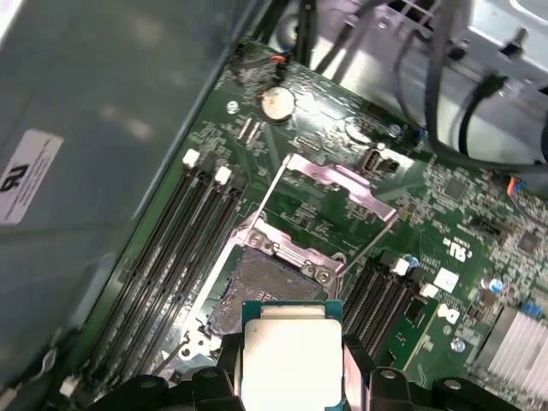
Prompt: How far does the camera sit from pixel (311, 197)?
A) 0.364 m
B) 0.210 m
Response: B) 0.210 m

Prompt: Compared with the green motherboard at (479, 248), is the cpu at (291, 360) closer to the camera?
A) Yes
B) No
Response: A) Yes

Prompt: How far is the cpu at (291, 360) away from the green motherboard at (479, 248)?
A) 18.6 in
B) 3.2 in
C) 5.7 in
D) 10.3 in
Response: C) 5.7 in

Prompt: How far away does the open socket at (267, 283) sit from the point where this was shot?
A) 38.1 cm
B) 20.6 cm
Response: B) 20.6 cm

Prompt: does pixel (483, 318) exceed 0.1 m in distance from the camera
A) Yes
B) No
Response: A) Yes

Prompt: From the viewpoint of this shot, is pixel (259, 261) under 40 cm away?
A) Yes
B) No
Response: A) Yes

